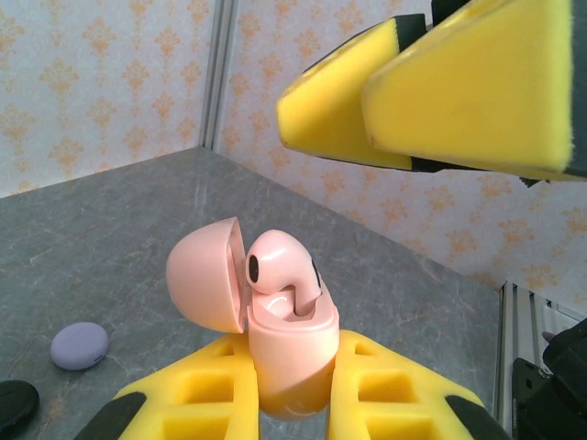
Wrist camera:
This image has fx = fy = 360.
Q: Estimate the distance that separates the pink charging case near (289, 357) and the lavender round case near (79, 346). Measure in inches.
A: Somewhere around 14 in.
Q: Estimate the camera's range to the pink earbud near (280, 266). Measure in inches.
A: About 3 in.
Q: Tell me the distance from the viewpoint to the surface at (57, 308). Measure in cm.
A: Maybe 39 cm.
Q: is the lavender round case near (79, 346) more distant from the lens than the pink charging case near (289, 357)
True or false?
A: True.
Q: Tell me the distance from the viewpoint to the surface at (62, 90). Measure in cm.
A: It's about 56 cm away.
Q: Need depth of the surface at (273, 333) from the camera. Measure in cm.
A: 7 cm, roughly.
